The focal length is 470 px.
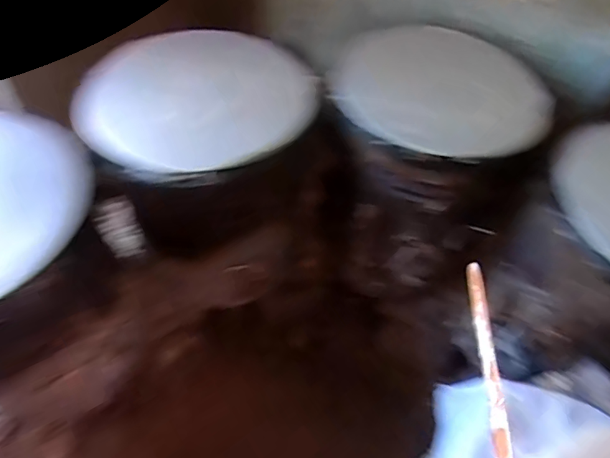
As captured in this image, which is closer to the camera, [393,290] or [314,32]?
[393,290]

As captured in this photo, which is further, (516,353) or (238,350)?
(238,350)

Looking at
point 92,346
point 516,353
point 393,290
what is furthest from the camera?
point 393,290

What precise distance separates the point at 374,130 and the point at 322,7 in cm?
72.0

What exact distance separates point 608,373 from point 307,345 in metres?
0.771

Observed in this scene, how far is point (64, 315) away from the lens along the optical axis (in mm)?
763

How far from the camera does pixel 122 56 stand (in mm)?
843

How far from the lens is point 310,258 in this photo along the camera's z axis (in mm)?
1198

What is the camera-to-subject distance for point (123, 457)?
3.708 ft

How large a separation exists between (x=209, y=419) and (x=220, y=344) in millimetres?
196

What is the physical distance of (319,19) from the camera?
53.36 inches

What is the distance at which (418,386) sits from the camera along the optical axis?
4.082 feet

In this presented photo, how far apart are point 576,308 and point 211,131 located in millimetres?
663

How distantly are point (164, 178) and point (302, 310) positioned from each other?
72.0 centimetres

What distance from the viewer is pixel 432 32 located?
89.9 cm

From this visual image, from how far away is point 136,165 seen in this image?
2.348 feet

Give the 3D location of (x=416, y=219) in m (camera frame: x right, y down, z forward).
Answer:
(0.208, -0.018, 0.880)

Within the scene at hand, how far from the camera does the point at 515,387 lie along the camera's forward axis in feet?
2.532

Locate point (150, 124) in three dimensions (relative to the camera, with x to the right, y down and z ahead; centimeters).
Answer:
(-24.5, -16.6, 74.6)

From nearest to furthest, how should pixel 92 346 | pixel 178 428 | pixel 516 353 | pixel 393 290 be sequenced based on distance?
pixel 92 346
pixel 516 353
pixel 393 290
pixel 178 428

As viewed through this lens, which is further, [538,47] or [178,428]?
[178,428]

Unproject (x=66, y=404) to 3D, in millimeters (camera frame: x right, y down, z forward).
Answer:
(-440, 324, 867)

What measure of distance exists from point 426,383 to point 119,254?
82.8 cm
